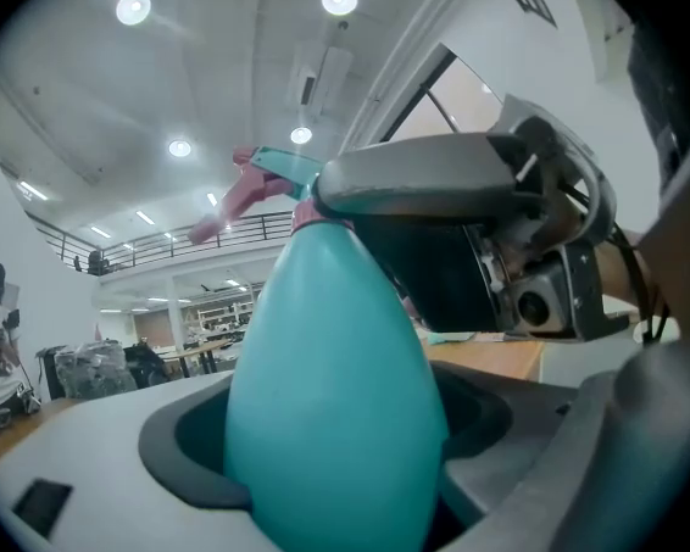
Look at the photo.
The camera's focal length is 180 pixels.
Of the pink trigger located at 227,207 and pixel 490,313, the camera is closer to pixel 490,313.
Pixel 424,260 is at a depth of 92 millimetres.
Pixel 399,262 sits 97 millimetres from the camera.
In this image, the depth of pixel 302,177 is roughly 117 millimetres.
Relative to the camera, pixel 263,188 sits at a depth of 122 millimetres.
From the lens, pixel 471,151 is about 42 millimetres away.
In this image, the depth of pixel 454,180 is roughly 44 millimetres.
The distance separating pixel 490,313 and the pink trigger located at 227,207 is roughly 172 millimetres.
